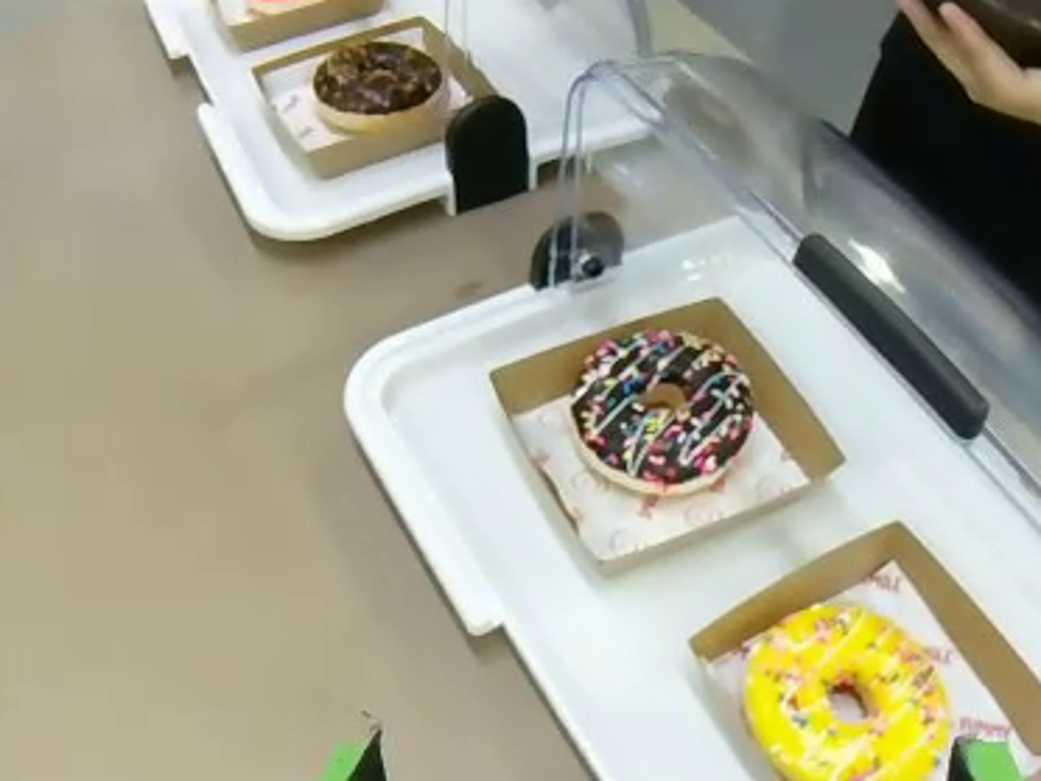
In this gripper camera view, is the sprinkled donut near <661, 398> too wide to fit between fingers that open to 6.2 centimetres? -> Yes.
Relative to the photo, should the sprinkled donut near <661, 398> be pushed down or up so it arrives at the yellow donut near <843, 762>? -> Down.
The yellow donut near <843, 762> is the destination. Which way should the sprinkled donut near <661, 398> be pushed: left or right? -> Right.
